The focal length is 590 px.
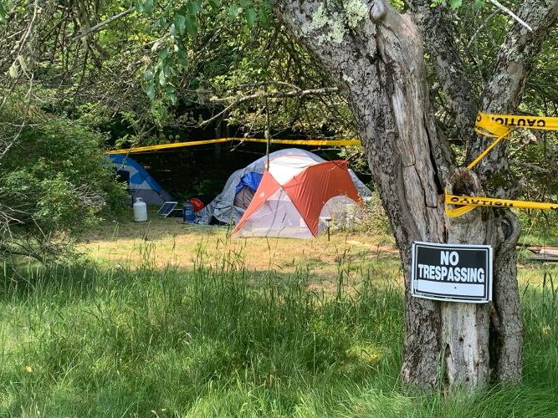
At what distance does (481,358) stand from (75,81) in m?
3.70

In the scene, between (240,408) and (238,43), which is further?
(238,43)

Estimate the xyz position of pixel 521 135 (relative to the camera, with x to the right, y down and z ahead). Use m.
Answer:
(1.70, -0.51, 4.16)

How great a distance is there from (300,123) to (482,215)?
3179 millimetres

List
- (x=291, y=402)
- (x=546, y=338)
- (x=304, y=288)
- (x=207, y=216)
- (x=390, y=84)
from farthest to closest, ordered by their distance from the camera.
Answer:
(x=207, y=216), (x=304, y=288), (x=546, y=338), (x=291, y=402), (x=390, y=84)

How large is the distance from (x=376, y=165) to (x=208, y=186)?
15.3m

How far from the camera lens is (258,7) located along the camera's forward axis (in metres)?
2.34

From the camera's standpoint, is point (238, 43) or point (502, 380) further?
point (238, 43)

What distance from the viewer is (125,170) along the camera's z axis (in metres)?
15.6

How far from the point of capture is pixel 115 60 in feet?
15.4

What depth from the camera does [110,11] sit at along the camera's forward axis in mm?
5006

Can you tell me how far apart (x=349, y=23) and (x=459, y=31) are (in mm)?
1915

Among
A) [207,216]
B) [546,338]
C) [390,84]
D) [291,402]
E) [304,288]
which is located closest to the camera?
[390,84]

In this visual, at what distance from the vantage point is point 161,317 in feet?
12.5

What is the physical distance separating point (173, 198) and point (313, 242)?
659cm

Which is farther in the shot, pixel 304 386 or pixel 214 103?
pixel 214 103

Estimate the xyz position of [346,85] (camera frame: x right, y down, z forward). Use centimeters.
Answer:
(28, -52, 246)

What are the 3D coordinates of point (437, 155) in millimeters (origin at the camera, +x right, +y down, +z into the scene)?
(669, -229, 2499)

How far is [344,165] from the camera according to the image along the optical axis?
494 centimetres

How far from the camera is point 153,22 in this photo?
13.4ft

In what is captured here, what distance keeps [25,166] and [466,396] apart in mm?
5329

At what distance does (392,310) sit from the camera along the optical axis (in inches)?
152

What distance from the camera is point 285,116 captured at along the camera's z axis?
5.28m
